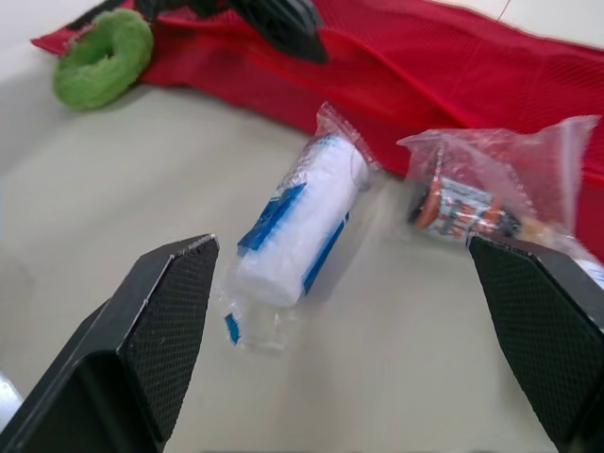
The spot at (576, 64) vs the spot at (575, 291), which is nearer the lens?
the spot at (575, 291)
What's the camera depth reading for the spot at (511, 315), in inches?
3.2 inches
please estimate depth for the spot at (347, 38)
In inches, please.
9.1 inches
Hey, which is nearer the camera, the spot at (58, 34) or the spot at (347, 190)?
the spot at (347, 190)
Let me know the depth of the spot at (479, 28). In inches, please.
10.5 inches
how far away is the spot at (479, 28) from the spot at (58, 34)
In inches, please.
12.9 inches
